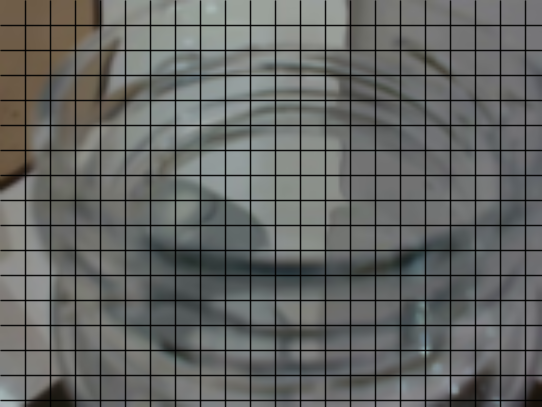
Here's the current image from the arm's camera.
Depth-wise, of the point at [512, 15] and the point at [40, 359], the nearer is the point at [40, 359].
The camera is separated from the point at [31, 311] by 212mm.
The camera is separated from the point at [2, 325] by 207mm.
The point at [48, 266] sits 213mm from the camera.
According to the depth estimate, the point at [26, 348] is 215mm from the camera.
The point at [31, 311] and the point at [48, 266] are 19mm apart.
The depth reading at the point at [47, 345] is 221mm.
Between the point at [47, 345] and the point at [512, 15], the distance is 319mm.
